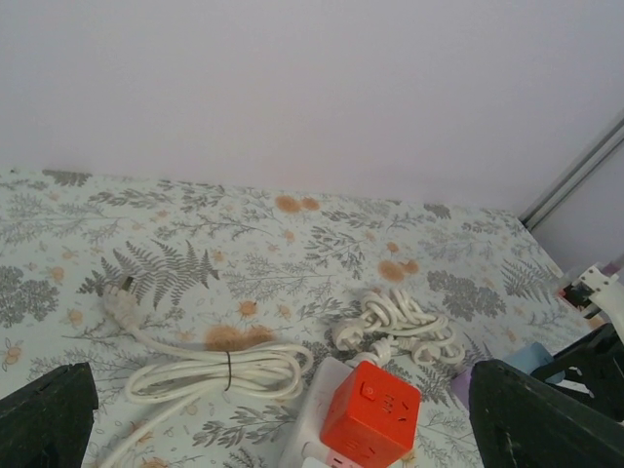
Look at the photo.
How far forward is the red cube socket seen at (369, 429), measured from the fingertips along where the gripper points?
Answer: 16.6 centimetres
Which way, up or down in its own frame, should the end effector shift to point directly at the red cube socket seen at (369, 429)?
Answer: Down
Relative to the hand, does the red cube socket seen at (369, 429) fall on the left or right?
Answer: Right
